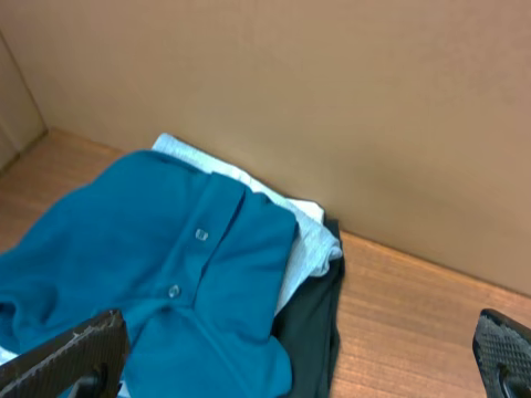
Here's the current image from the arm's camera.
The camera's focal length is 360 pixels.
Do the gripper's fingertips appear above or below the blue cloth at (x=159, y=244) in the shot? In the shot, the gripper's fingertips are below the blue cloth at (x=159, y=244).
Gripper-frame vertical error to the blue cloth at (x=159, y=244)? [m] Shift 0.10m down.
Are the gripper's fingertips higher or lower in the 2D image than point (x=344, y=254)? In the 2D image, the gripper's fingertips appear lower than point (x=344, y=254).
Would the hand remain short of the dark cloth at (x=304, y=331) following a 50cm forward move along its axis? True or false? false
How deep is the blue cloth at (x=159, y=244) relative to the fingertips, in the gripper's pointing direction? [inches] 8in ahead.
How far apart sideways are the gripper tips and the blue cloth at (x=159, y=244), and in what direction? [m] I'd say 0.13m to the left.
